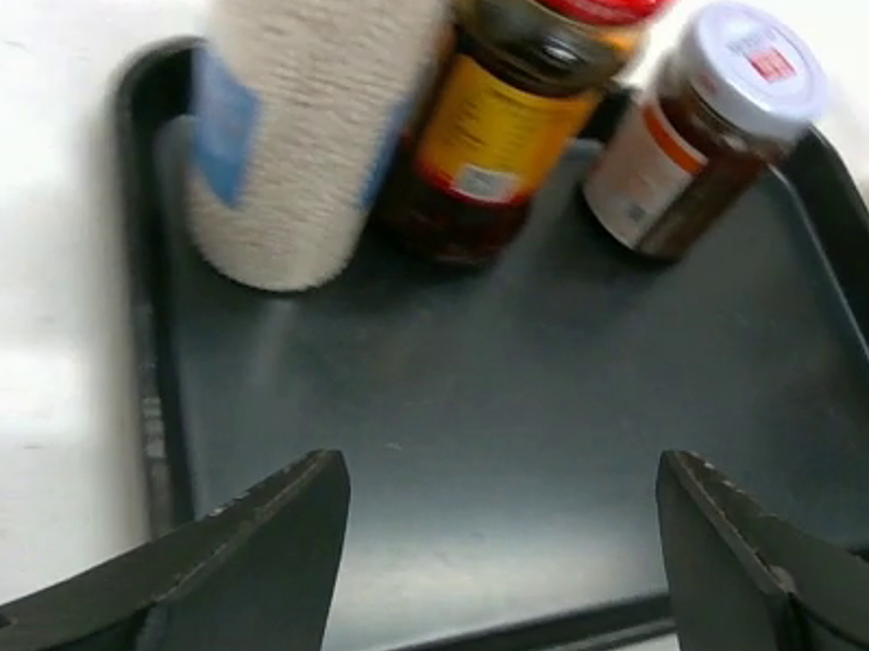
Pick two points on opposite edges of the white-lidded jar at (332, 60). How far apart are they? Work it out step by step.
Physical size ≈ 5.4 cm
Edges: (209, 42), (417, 74)
Apparent size = sqrt((417 - 209)^2 + (74 - 42)^2) = 210 px
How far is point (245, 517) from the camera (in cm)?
10.7
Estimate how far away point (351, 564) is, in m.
0.263
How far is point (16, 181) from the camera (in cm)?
27.9
